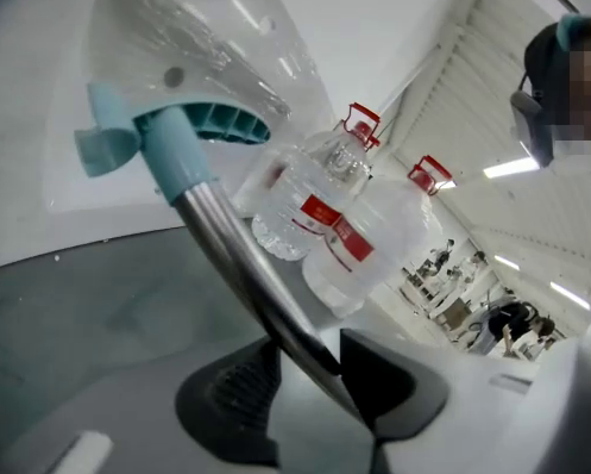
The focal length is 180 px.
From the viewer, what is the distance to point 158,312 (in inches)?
9.85

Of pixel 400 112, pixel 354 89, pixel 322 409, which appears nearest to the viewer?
pixel 322 409

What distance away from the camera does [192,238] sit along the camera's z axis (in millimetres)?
429

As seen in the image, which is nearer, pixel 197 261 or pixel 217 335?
pixel 217 335

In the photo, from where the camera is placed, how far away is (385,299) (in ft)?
6.59

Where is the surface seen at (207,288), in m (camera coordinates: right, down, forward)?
(-0.188, 0.108, 0.353)

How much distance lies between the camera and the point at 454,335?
2.90 metres

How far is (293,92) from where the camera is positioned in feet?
1.18

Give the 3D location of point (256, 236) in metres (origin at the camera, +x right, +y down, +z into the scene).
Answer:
(-0.134, -0.003, 0.607)

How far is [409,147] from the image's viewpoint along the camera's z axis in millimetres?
4227

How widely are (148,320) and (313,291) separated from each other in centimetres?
45.5

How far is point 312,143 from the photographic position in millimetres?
512

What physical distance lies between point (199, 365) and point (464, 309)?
5.05 meters

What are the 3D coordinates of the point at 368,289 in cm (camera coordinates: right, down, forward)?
(22.7, 16.6, 52.0)

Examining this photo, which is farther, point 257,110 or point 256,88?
point 257,110

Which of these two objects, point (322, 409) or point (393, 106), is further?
point (393, 106)

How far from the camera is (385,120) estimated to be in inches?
107.18

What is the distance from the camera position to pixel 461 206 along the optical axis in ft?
14.14

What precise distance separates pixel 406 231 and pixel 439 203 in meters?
6.28

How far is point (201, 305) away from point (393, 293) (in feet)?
9.05

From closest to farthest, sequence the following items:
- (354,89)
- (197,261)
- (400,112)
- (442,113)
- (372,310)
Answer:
(197,261) → (372,310) → (354,89) → (442,113) → (400,112)

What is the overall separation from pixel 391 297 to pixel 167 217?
2.66 metres

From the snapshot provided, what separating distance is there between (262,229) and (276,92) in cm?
39.3
